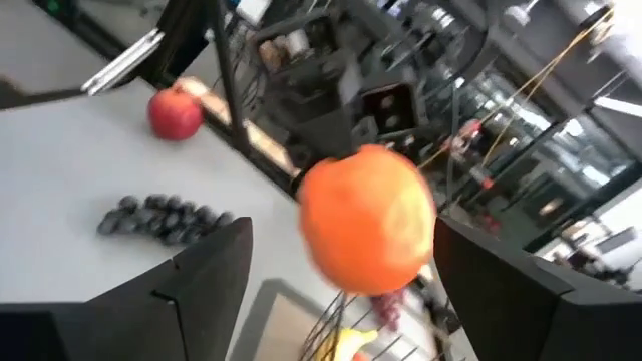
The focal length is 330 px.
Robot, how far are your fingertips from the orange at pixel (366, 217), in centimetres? 3.8
